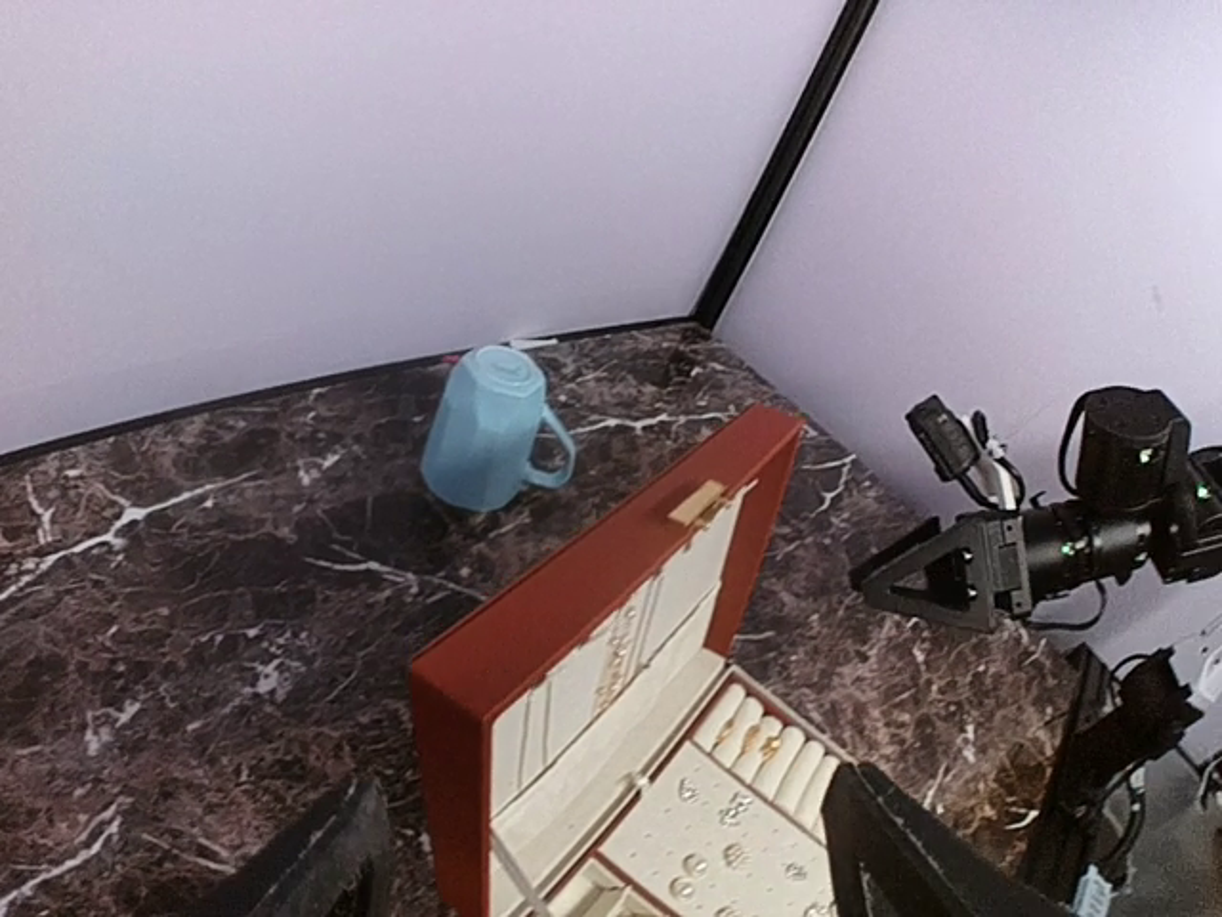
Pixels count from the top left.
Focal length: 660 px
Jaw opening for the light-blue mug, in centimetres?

Approximately 10.1 centimeters.

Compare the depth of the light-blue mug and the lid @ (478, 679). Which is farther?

The light-blue mug is farther.

